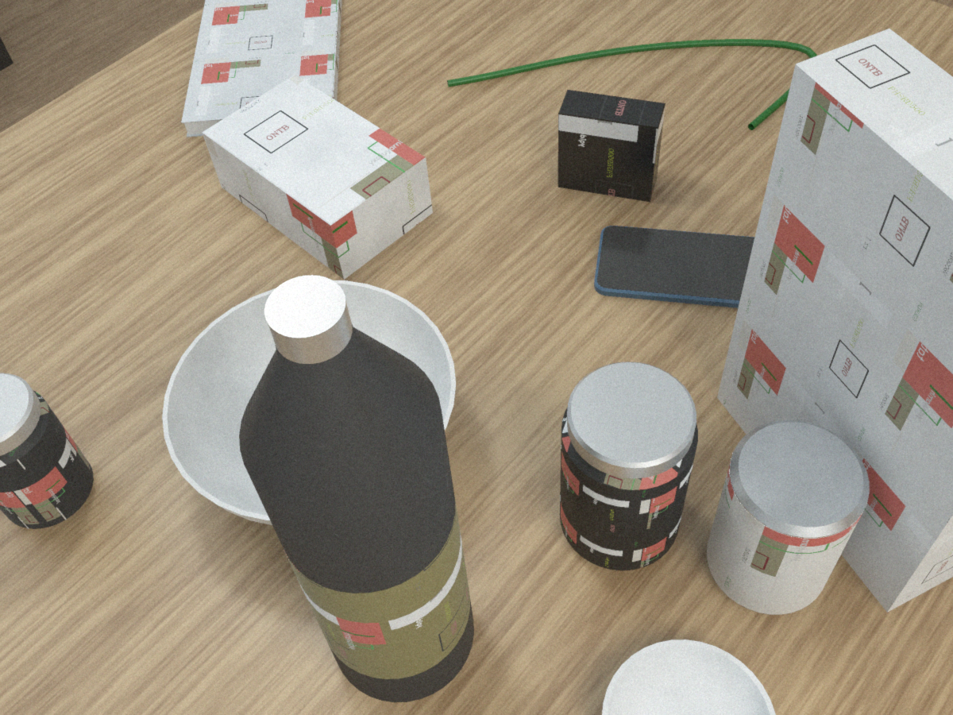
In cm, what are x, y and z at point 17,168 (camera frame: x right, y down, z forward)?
(-41.6, -17.2, 90.0)

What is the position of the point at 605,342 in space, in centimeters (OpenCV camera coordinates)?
(9.6, -1.1, 74.1)

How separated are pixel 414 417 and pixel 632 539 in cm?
23.0

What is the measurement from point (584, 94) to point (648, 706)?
466 millimetres

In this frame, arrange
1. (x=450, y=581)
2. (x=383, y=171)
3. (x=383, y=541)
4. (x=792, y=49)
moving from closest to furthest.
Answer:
(x=383, y=541) < (x=450, y=581) < (x=383, y=171) < (x=792, y=49)

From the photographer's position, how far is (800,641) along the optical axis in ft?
1.96

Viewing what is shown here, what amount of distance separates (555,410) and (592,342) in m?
0.07

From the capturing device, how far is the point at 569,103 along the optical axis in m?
0.79

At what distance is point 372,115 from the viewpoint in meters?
0.92

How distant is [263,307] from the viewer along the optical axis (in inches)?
27.79

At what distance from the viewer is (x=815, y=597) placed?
0.60 meters

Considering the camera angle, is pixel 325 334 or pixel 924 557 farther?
pixel 924 557

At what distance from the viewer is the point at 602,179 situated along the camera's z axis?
0.82 meters

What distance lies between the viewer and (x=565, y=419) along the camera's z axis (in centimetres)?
57.1

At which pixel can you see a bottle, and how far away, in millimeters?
(360, 494), 401 millimeters

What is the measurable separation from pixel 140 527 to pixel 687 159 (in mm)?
532

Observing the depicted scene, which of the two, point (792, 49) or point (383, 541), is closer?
point (383, 541)

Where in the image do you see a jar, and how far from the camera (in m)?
[626,464], 0.531 m

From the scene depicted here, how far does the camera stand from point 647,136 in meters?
0.77
